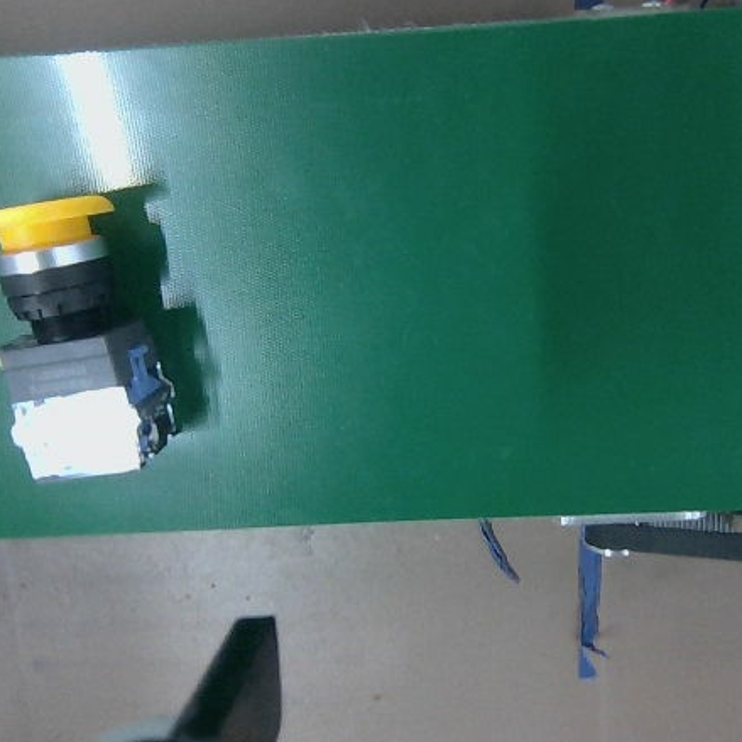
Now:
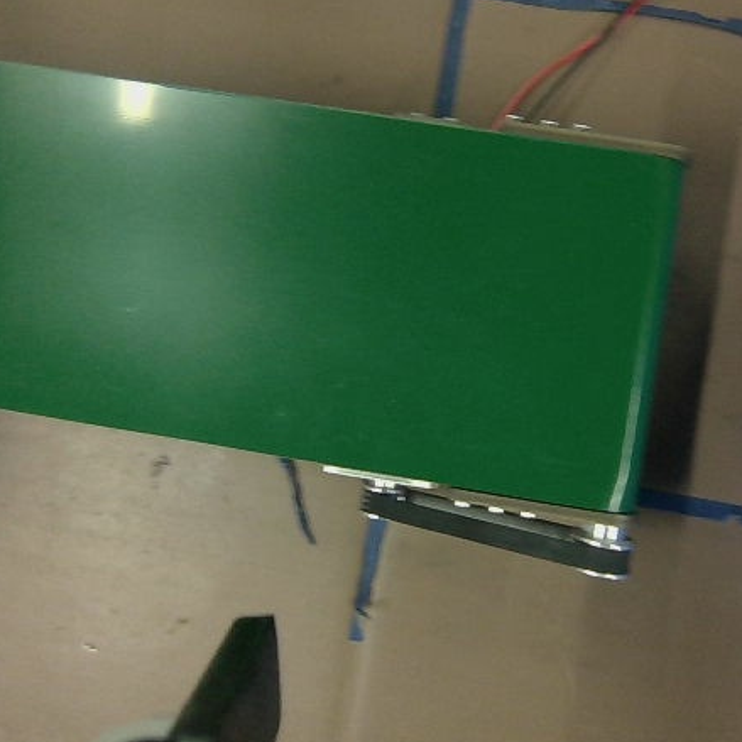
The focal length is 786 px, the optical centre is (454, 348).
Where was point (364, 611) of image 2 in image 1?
[592, 644]
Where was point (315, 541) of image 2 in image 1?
[518, 578]
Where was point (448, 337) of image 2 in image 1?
[703, 320]
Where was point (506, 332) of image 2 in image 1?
out of view
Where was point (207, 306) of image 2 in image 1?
[366, 344]
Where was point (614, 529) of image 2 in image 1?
out of view
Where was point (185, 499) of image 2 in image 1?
[349, 560]
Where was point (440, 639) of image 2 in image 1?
[689, 657]
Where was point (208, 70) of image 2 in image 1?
[257, 8]
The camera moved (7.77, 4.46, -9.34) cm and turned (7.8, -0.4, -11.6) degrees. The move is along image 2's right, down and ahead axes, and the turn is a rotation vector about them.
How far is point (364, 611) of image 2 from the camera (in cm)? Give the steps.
Match in image 1: (592, 644)
Lens distortion: small
Without the rotation = (592, 644) rotated by (-7.8, 0.4, 11.6) degrees = (529, 798)
Shift in y = 798 - 611 = 187 px
Pixels from centre = 798 - 348 = 450 px
Depth = (focal length · move down - pixels from centre · move ahead) / shift = (786 · 4.46 - 450 · (-9.34)) / 187 = (3505.56 - (-4203)) / 187 = 7708.56 / 187 = 41.2 cm
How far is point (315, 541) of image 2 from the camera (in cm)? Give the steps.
Match in image 1: (518, 578)
Lens distortion: small
Without the rotation = (518, 578) rotated by (-7.8, 0.4, 11.6) degrees = (466, 709)
Shift in y = 709 - 541 = 168 px
Pixels from centre = 709 - 348 = 361 px
Depth = (focal length · move down - pixels from centre · move ahead) / shift = (786 · 4.46 - 361 · (-9.34)) / 168 = (3505.56 - (-3371.74)) / 168 = 6877.3 / 168 = 40.9 cm
